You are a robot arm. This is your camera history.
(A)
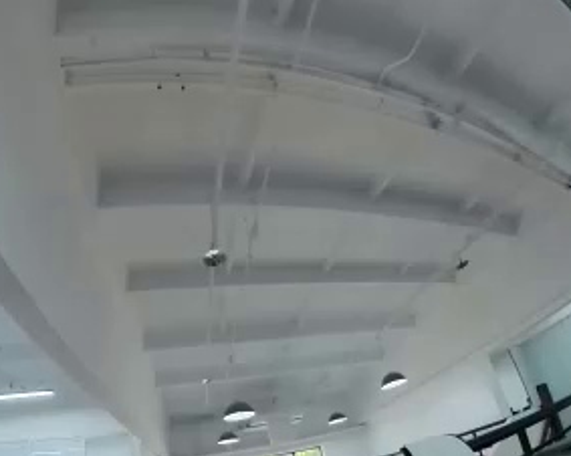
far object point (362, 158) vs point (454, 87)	point (362, 158)
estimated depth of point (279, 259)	4.00 m
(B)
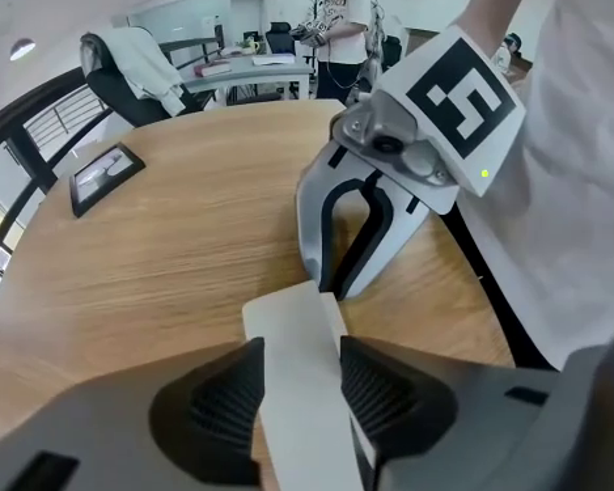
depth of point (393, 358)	0.07 m
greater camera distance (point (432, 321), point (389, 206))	point (432, 321)
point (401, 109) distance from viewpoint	0.09 m
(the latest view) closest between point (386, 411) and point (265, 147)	point (386, 411)
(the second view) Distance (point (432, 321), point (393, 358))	0.14 m
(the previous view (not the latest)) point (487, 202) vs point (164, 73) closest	point (164, 73)
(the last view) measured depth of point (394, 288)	0.18 m
